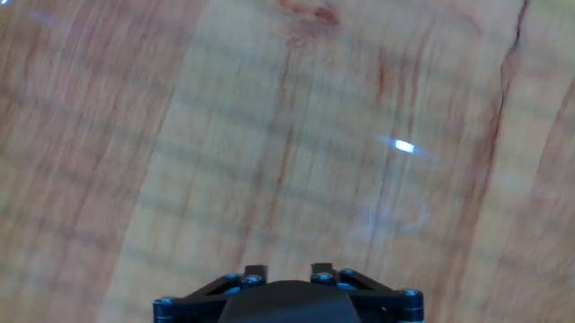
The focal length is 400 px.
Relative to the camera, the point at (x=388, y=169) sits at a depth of 31 cm.
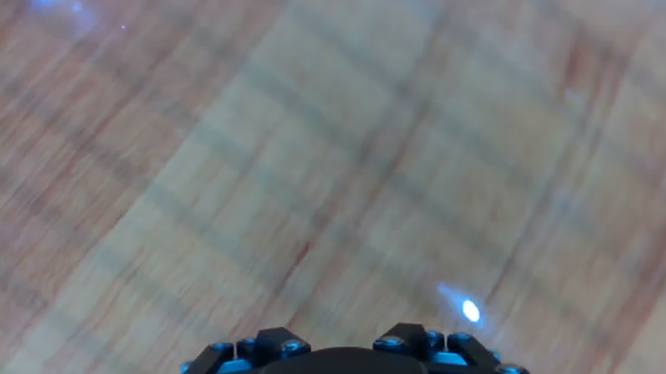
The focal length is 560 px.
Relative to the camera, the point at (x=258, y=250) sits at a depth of 29 cm.
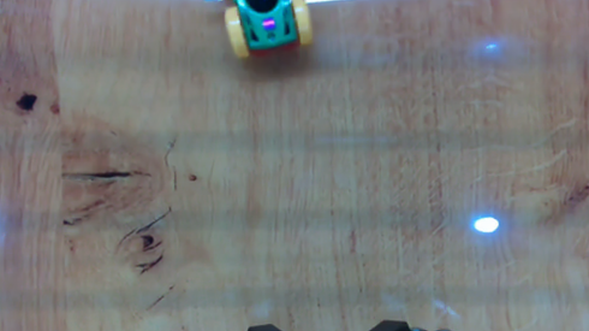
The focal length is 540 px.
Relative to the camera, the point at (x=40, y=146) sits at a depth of 28 cm.
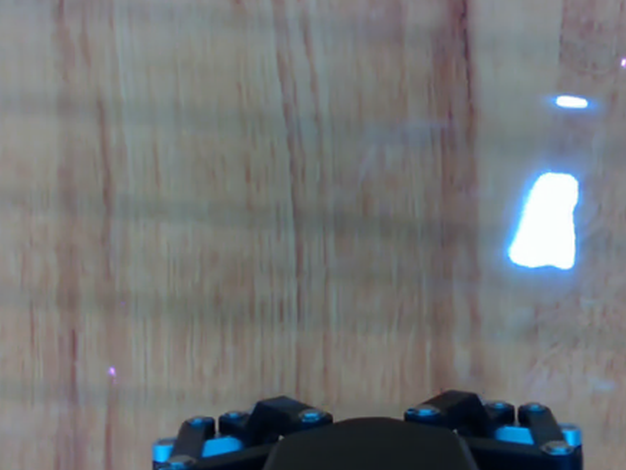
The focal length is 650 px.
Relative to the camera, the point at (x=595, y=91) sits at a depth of 26 cm.
